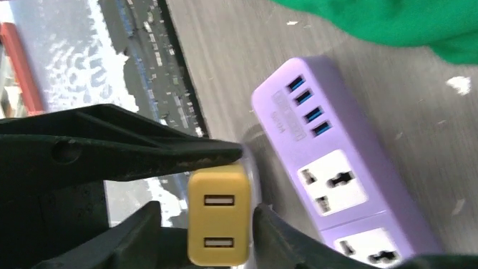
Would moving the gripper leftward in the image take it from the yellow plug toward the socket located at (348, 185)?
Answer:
no
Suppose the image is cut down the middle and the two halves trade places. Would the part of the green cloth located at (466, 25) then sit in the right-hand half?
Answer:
no
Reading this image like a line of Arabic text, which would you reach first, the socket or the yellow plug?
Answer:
the socket
